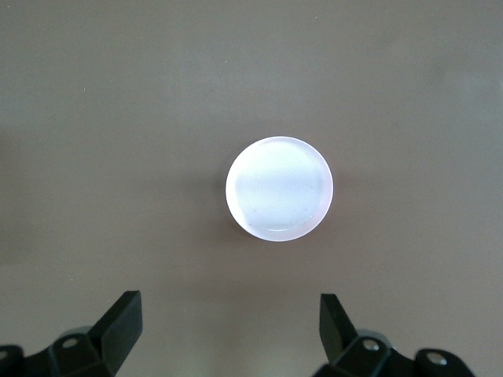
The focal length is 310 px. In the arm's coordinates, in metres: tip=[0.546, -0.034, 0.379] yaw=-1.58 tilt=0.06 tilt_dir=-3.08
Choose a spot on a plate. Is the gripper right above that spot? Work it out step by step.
Plate: pixel (280, 182)
Where the gripper would land: (244, 186)
Error right in the picture ≈ 0.063 m
Error up in the picture ≈ 0.006 m
Picture right, in the arm's axes = (cos(yaw), sin(yaw)) = (cos(-1.58), sin(-1.58)) = (-0.009, -1.000)
Picture up, in the arm's axes = (-sin(yaw), cos(yaw)) = (1.000, -0.009)
Move = error right × picture right + error up × picture up = 0.063 × (-0.009, -1.000) + 0.006 × (1.000, -0.009) = (0.005, -0.063) m
New position = tip + move = (0.546, -0.034) + (0.005, -0.063) = (0.551, -0.097) m
Distance to move = √(0.005² + (-0.063)²) = 0.063 m
Lined up (within 0.02 m)? 0.063 ≥ 0.02, so no
